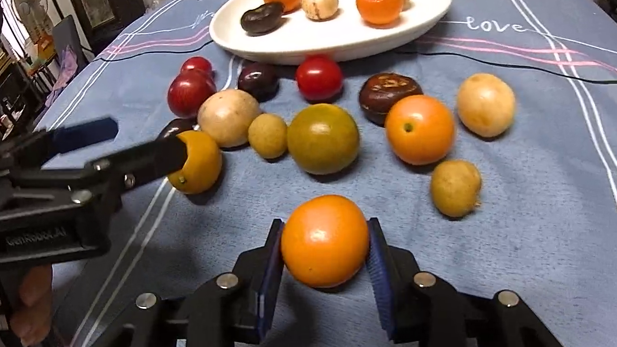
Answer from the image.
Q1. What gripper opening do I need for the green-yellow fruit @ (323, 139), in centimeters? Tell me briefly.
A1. For the green-yellow fruit @ (323, 139), the width is 3.7 centimeters.

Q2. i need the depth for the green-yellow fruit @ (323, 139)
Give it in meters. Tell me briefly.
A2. Looking through the camera, the green-yellow fruit @ (323, 139) is about 0.138 meters away.

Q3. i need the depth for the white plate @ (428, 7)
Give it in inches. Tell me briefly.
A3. In this image, the depth of the white plate @ (428, 7) is roughly 9.8 inches.

